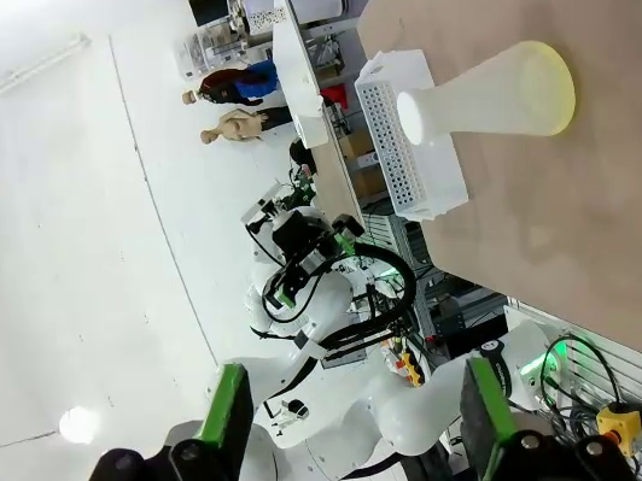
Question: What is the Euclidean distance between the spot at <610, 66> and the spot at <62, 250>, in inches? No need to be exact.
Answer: about 189 inches

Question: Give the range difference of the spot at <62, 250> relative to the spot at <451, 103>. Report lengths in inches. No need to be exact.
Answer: about 146 inches

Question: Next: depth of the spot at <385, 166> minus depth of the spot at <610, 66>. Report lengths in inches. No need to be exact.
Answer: about 22 inches

